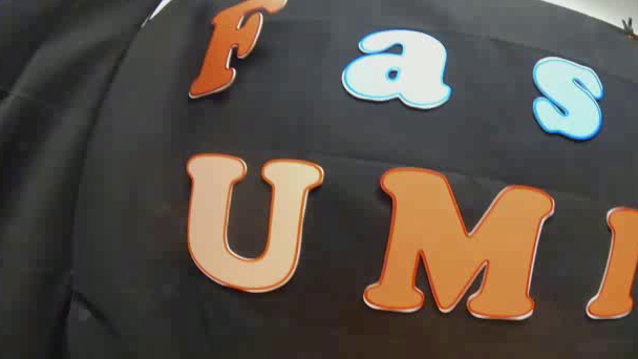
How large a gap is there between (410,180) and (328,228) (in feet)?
0.660

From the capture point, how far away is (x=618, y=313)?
0.493 metres

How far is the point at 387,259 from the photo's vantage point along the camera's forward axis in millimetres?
642

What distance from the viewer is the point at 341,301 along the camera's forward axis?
647mm

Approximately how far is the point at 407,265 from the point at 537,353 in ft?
1.285

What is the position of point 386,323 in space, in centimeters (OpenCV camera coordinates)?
(12.9, 33.6, 62.1)

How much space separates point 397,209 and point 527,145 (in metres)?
0.340

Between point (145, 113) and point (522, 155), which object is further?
point (145, 113)

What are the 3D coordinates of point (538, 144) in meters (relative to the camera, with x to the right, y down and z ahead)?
(0.479, -0.109, 0.632)

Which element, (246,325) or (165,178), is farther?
(165,178)

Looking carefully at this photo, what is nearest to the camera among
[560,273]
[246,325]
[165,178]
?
[560,273]

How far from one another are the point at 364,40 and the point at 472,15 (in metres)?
0.309

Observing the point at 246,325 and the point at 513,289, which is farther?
the point at 246,325

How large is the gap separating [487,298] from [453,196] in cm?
25.5

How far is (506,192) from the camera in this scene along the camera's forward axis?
24.35 inches

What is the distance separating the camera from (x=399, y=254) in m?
0.638

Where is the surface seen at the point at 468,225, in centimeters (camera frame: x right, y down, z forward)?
(30.1, 10.1, 62.3)

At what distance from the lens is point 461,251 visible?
61.3 centimetres

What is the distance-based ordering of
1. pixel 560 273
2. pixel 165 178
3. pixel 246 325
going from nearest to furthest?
pixel 560 273 < pixel 246 325 < pixel 165 178

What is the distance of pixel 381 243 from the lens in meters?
0.653

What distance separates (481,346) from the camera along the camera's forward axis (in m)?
0.571

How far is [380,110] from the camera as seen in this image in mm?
722

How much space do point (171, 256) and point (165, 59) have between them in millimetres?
631
